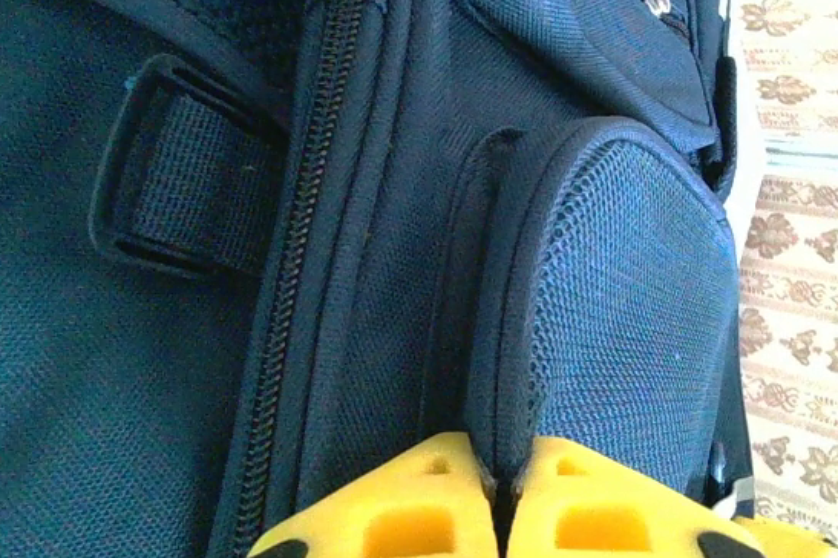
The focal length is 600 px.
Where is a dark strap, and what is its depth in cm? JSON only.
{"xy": [195, 163], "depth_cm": 9.4}
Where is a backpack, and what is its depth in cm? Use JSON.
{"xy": [365, 172], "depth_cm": 9.1}
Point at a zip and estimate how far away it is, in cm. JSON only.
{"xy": [343, 9], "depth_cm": 9.2}
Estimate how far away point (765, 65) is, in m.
0.683
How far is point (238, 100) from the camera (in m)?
0.099
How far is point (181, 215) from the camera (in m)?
0.093
